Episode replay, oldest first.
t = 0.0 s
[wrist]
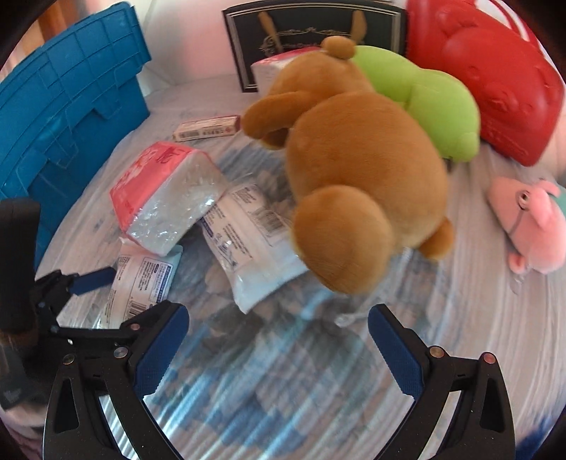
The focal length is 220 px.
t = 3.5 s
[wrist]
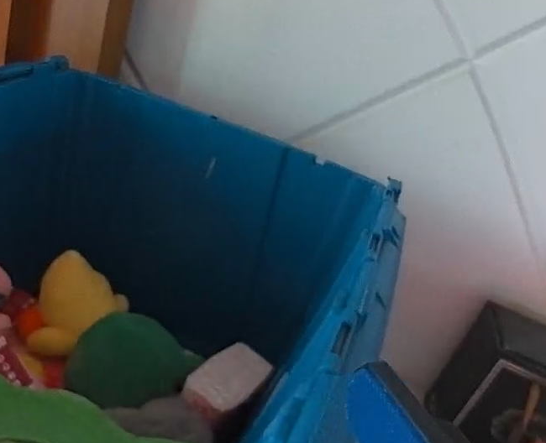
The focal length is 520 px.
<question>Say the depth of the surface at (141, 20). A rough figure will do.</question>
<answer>64 cm.</answer>
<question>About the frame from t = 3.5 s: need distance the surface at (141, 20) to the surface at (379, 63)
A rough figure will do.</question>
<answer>32 cm.</answer>
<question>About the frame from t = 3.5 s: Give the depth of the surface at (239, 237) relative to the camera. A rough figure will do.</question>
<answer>53 cm.</answer>
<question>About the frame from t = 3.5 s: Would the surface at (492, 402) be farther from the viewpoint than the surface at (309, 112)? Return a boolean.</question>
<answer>False</answer>
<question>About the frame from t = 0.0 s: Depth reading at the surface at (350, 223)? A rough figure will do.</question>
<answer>7 cm.</answer>
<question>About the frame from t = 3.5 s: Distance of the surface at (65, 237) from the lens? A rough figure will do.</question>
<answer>59 cm.</answer>
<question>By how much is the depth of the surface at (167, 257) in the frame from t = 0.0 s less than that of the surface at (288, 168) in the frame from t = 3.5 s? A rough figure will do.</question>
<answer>33 cm.</answer>
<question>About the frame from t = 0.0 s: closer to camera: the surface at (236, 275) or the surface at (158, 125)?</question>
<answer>The surface at (236, 275).</answer>
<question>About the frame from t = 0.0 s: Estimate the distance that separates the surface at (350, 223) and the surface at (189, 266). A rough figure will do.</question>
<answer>14 cm.</answer>
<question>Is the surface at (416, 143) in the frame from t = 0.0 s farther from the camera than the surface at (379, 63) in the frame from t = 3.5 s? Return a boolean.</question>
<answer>False</answer>
